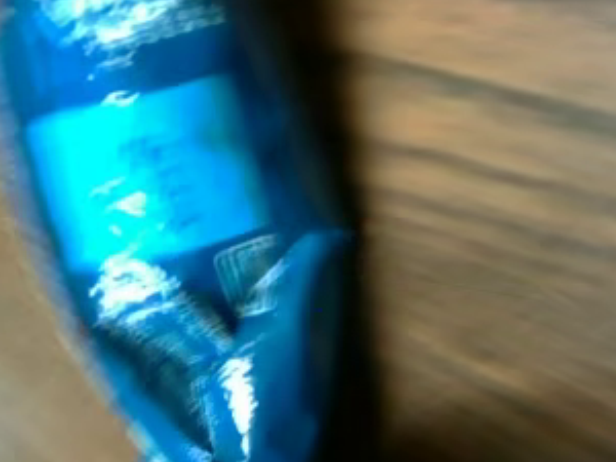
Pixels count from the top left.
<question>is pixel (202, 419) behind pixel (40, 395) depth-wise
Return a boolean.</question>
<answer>False</answer>
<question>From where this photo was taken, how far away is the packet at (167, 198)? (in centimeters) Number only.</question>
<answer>8.3</answer>
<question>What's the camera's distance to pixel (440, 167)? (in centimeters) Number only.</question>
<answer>7.4</answer>
